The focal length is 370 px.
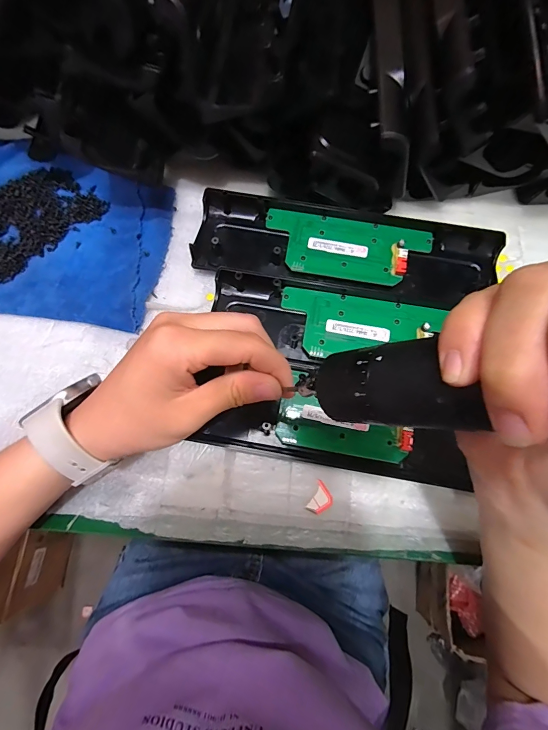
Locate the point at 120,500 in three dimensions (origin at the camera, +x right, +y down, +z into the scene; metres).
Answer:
(-0.111, 0.098, 0.265)

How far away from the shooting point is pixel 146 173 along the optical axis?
28.7cm

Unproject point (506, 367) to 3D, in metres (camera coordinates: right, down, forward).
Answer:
(0.060, 0.001, 0.095)

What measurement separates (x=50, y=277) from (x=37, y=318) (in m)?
0.04

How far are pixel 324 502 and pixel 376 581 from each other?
0.795 feet

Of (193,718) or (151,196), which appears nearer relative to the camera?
(193,718)

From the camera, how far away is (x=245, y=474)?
0.27m

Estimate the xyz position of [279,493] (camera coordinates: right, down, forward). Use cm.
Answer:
(0.4, 9.3, 26.6)

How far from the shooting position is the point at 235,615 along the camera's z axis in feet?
1.11

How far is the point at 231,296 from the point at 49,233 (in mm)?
166

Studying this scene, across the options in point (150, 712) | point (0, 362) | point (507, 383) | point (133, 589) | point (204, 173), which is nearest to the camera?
point (507, 383)

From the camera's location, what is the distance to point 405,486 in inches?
10.59

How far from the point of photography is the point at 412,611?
0.94m

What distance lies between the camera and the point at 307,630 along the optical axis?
0.34 meters

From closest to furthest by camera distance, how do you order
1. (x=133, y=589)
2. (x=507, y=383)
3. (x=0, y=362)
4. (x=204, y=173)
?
(x=507, y=383), (x=0, y=362), (x=204, y=173), (x=133, y=589)

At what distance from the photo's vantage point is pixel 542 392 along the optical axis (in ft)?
0.30

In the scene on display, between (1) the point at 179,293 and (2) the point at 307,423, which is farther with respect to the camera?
(1) the point at 179,293

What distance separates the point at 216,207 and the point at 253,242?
0.04 metres

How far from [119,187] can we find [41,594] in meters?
0.99

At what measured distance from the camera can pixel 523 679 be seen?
0.732 ft

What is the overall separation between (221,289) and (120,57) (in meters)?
0.17

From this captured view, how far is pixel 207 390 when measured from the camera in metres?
0.20

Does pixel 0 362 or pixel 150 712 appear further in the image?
pixel 0 362
